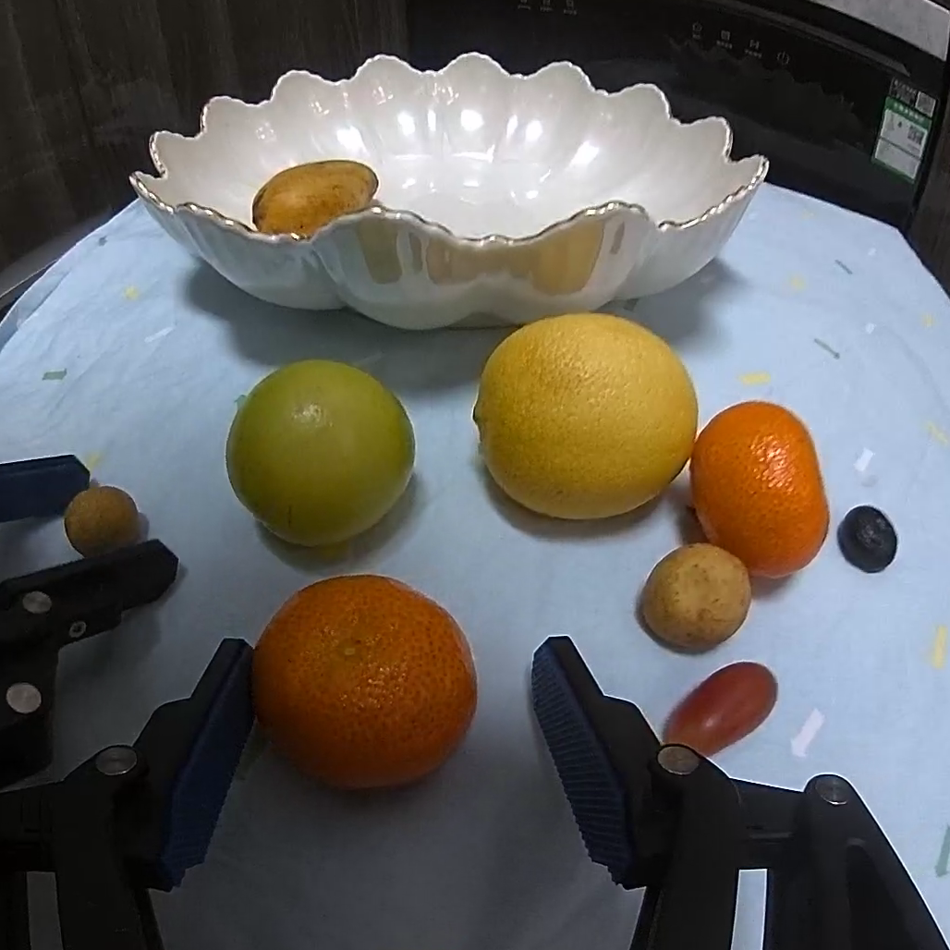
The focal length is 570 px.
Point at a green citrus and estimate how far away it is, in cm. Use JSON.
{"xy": [320, 452], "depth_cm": 12.6}
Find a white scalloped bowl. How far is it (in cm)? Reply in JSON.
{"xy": [433, 279], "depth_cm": 15.1}
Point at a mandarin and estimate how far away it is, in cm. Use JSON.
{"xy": [364, 681], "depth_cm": 9.5}
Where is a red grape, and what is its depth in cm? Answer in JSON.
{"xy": [724, 706], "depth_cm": 10.3}
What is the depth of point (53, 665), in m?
0.098
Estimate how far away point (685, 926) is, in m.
0.041
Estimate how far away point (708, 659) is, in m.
0.122
